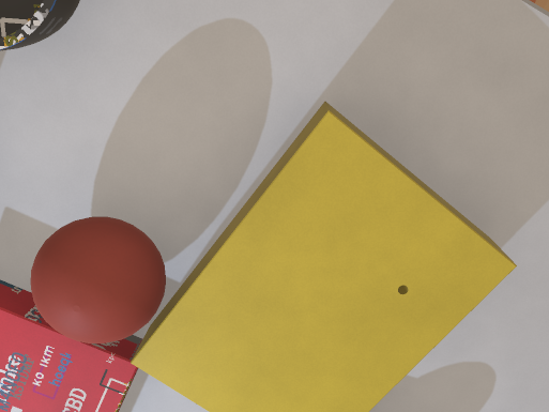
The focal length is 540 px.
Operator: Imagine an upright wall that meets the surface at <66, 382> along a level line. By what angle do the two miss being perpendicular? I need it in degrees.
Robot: 0
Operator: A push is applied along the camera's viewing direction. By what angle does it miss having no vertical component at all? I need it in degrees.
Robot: 74
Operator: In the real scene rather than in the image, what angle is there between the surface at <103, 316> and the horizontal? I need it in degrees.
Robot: 23
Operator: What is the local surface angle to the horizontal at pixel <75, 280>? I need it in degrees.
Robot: 23
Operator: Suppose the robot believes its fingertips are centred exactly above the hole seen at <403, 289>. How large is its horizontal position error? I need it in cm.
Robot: 4.3
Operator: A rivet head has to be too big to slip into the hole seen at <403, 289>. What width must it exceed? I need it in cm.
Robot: 0.4
